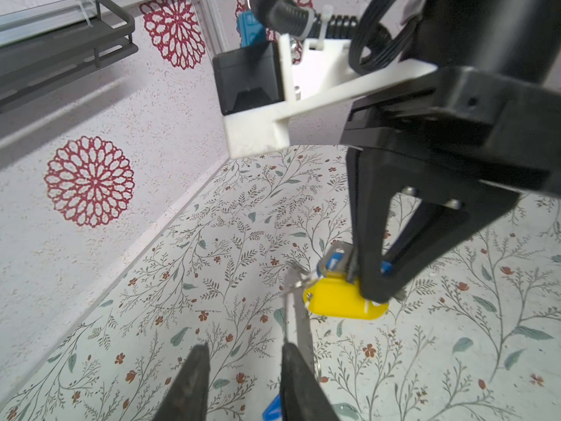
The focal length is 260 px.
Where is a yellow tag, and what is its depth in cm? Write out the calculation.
Pixel: (338, 300)
Edge pixels: (343, 317), (348, 283)
Size in the image = sqrt((348 - 343)**2 + (317 - 283)**2) = 34 px
True size ~ 2.0 cm
Distance = focal length * true size / size in the image = 260 * 2.0 / 34 = 15.3 cm
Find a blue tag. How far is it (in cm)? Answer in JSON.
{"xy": [254, 35], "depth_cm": 11.8}
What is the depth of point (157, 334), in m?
0.41
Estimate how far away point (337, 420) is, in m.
0.06
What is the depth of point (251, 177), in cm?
66.6
